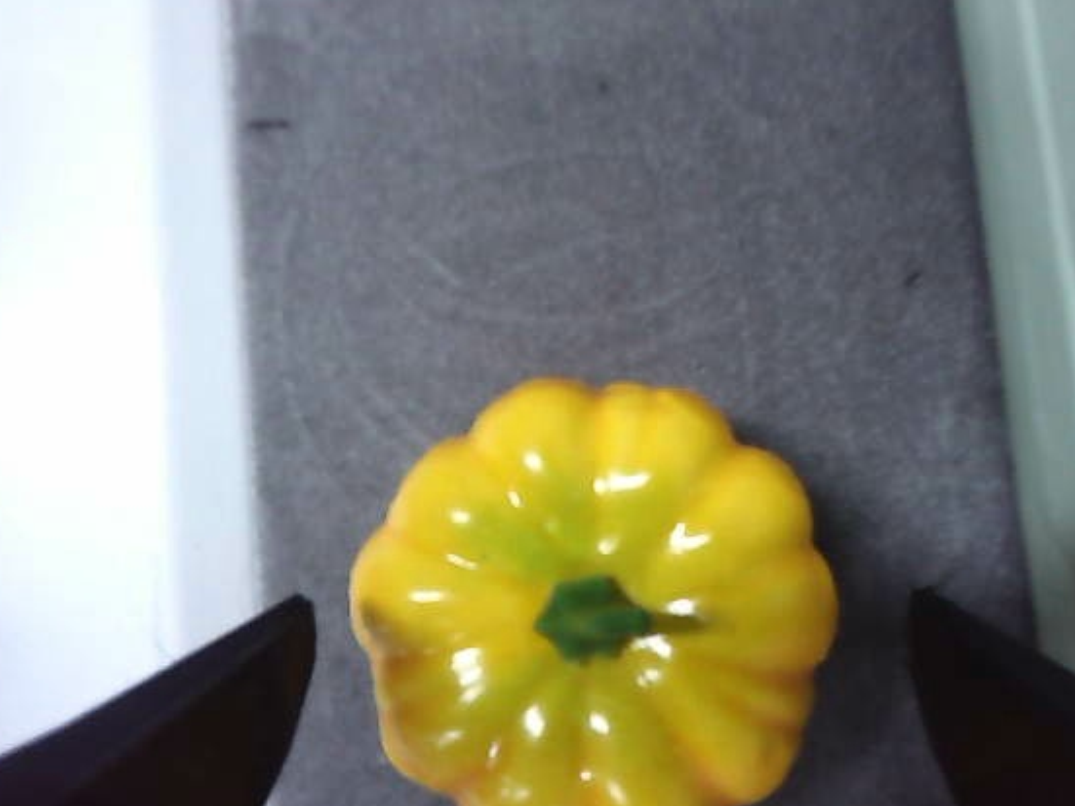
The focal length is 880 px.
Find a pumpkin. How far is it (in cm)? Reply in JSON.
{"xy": [596, 619], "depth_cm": 12.8}
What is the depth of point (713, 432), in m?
0.14
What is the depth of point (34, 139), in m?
0.19
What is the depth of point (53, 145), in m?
0.19
